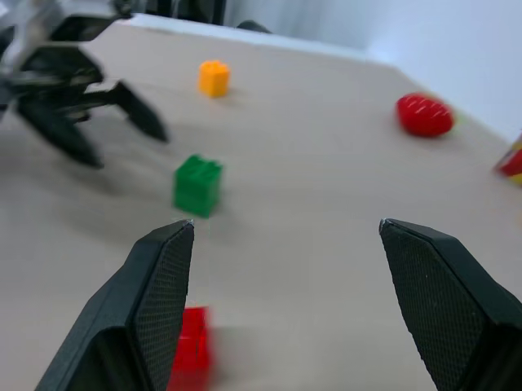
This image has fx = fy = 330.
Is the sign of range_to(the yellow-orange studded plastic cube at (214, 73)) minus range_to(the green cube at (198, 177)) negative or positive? Positive.
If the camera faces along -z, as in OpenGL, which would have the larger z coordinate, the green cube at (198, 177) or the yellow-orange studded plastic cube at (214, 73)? The green cube.
